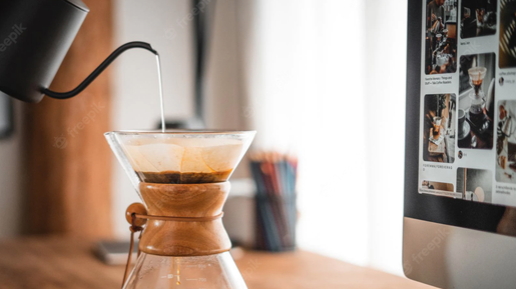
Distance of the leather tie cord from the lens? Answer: The leather tie cord sits about 999 mm away.
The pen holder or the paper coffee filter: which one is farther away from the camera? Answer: The pen holder is further.
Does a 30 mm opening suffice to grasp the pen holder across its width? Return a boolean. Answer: false
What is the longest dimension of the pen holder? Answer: around 91 mm
